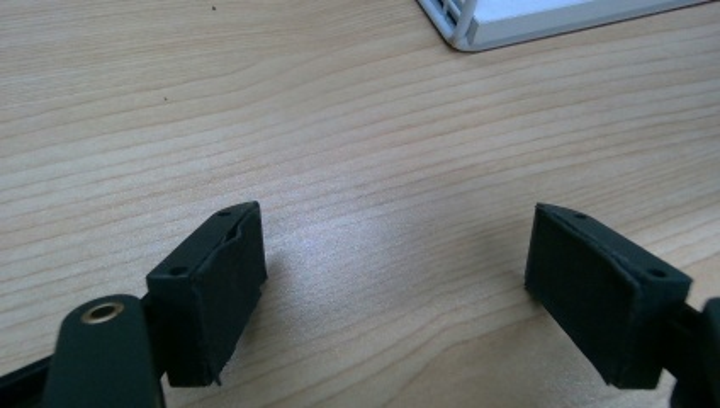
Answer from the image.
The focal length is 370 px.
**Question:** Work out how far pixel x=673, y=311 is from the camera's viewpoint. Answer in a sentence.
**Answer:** The z-distance from the camera to pixel x=673, y=311 is 60 mm.

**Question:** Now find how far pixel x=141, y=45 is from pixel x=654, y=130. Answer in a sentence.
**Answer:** As the crow flies, pixel x=654, y=130 to pixel x=141, y=45 is 202 mm.

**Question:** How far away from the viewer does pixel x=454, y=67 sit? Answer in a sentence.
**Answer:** Along the camera's viewing axis, pixel x=454, y=67 is 146 mm out.

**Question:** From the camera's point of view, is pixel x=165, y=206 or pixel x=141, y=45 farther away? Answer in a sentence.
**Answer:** Between pixel x=141, y=45 and pixel x=165, y=206, the one lying at greater depth is pixel x=141, y=45.

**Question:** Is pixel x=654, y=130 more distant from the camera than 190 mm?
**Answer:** No.

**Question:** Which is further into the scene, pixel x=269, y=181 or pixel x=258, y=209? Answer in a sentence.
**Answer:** For pixel x=269, y=181 versus pixel x=258, y=209, the deeper object is pixel x=269, y=181.

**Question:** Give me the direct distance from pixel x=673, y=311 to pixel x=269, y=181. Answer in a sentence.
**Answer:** Measured in 3D, the distance from pixel x=673, y=311 to pixel x=269, y=181 is 104 mm.

